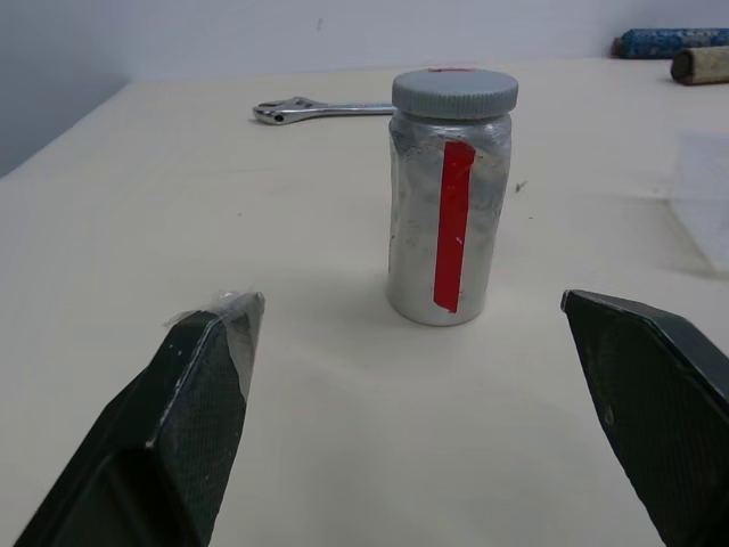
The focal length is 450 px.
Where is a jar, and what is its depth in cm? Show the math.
Pixel: (448, 217)
Opposite edges: (392, 193), (503, 201)
Apparent size = sqrt((503 - 392)**2 + (201 - 193)**2) = 111 px
Actual size ~ 4.6 cm
Distance = focal length * actual size / apparent size = 450 * 4.6 / 111 = 18.6 cm
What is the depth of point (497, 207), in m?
0.19
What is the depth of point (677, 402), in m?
0.06
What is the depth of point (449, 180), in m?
0.17
